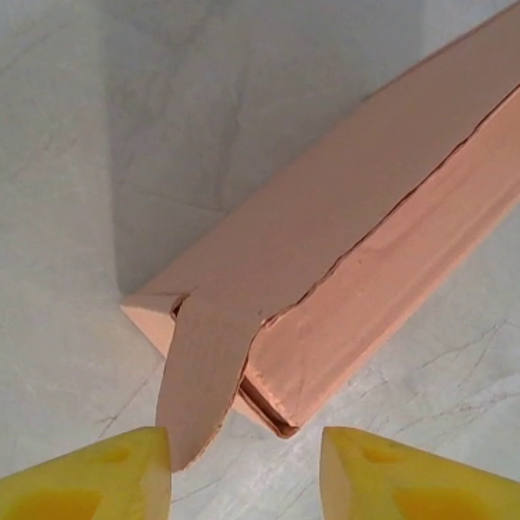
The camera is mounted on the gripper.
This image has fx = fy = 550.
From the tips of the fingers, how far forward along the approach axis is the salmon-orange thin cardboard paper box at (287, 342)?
36 millimetres.
